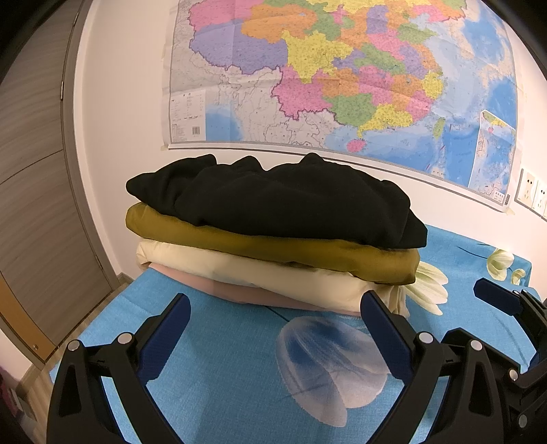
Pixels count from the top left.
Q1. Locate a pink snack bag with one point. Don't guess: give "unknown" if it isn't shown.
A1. unknown

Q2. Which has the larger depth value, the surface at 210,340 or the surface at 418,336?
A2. the surface at 210,340

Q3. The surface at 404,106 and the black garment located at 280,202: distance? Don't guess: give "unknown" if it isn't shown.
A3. about 0.323 metres

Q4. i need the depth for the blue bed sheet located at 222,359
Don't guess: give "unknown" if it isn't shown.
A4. about 0.190 metres

